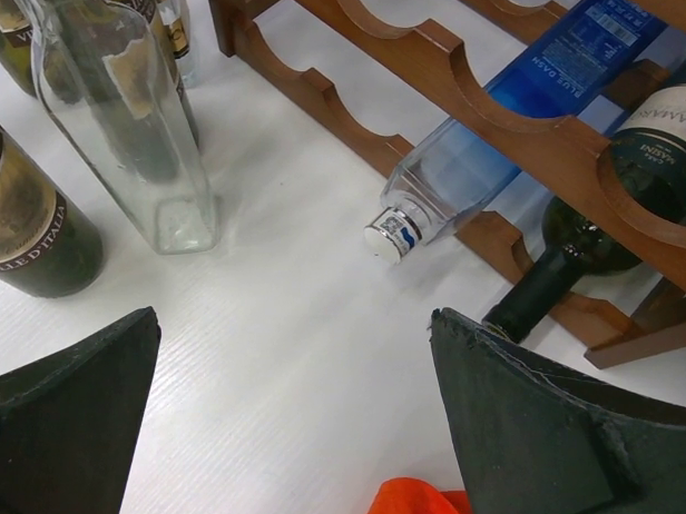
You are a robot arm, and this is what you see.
(1) From the camera, how far is the surface at (190, 423)? No need to be exact.
Solution: approx. 33 centimetres
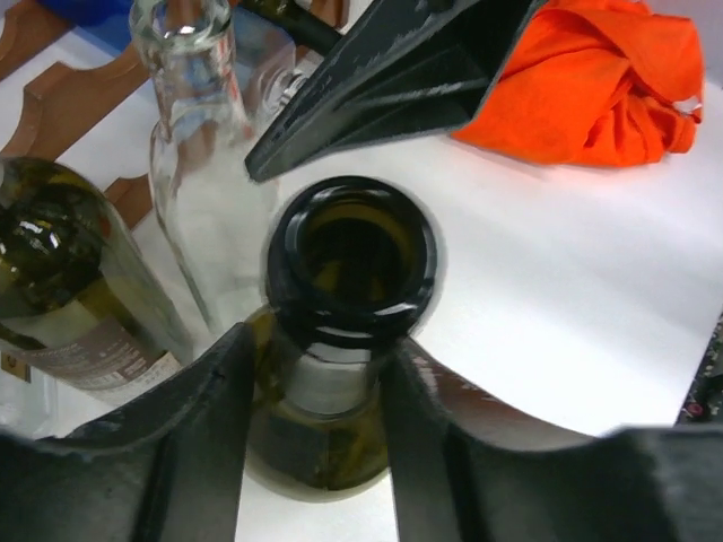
(2) From the camera, how far is the surface at (470, 57)? No need to be exact.
Solution: approx. 15 centimetres
